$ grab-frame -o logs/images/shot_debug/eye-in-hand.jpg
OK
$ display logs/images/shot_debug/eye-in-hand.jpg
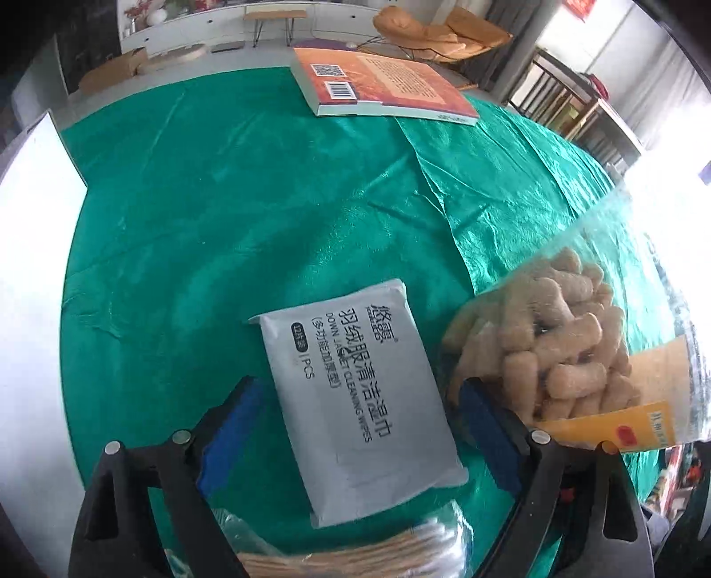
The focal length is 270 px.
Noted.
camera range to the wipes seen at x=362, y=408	12.6 cm
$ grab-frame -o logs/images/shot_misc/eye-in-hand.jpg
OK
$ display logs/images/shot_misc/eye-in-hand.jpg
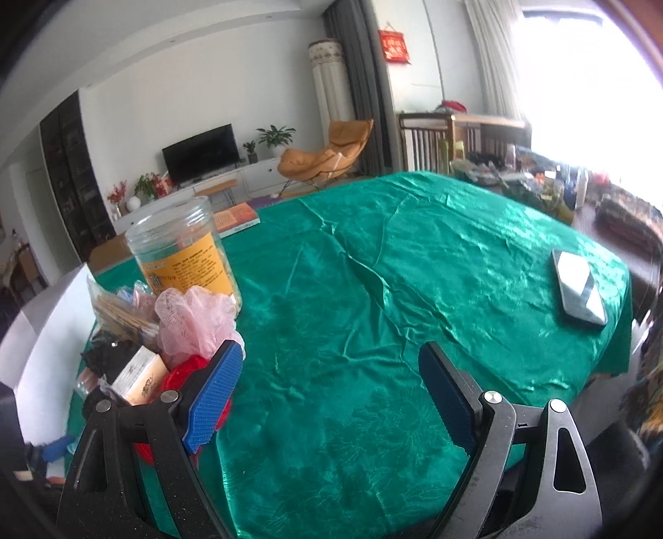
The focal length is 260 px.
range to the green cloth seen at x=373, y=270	37.4 cm
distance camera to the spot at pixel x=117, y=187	264.3 cm
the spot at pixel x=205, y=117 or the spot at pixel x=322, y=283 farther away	the spot at pixel x=205, y=117
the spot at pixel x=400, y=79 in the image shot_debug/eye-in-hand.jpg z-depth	26.1 cm
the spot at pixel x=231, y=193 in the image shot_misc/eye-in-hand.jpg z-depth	299.3 cm
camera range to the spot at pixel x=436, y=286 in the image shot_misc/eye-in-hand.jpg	32.3 cm
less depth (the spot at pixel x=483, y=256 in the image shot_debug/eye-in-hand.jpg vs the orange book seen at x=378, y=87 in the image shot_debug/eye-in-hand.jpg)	the spot at pixel x=483, y=256 in the image shot_debug/eye-in-hand.jpg
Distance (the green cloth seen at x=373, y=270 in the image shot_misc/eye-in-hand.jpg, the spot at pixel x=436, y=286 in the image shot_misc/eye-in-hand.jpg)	9.8 cm
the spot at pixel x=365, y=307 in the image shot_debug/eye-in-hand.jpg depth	14.5 cm
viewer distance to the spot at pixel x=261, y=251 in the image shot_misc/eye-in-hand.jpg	48.7 cm
